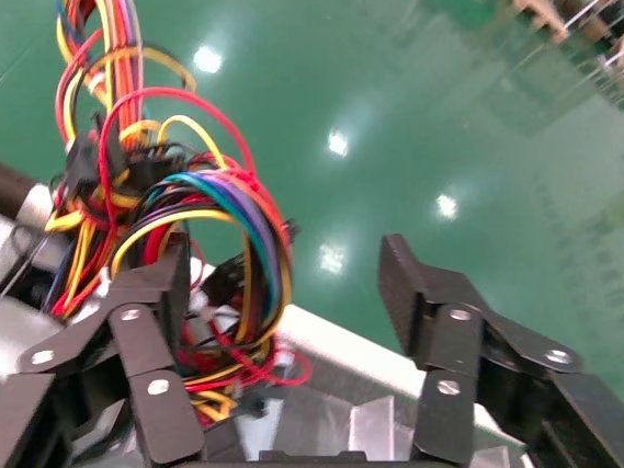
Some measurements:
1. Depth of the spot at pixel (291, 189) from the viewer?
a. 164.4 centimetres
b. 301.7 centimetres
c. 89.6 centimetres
a
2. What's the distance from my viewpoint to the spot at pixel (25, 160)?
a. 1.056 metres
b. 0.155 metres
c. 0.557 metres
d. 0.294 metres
a
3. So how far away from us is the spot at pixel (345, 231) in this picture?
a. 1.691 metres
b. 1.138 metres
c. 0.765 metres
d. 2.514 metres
a
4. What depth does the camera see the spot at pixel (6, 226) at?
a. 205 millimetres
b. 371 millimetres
a
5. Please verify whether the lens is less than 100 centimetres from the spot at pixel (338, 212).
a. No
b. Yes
a
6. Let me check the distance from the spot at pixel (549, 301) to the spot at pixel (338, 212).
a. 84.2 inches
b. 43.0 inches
b
